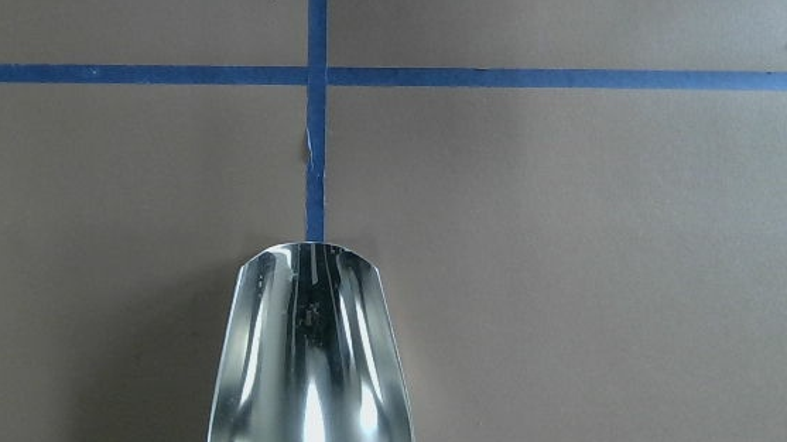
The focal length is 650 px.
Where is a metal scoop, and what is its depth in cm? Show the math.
Pixel: (311, 434)
Opposite edges: (217, 389), (409, 413)
Apparent size = sqrt((409 - 217)**2 + (413 - 389)**2) = 193 px
Physical size ~ 9.4 cm
Depth = focal length * physical size / apparent size = 650 * 9.4 / 193 = 31.7 cm
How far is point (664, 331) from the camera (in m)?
0.348
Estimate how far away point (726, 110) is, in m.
0.351
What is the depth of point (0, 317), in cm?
34.4
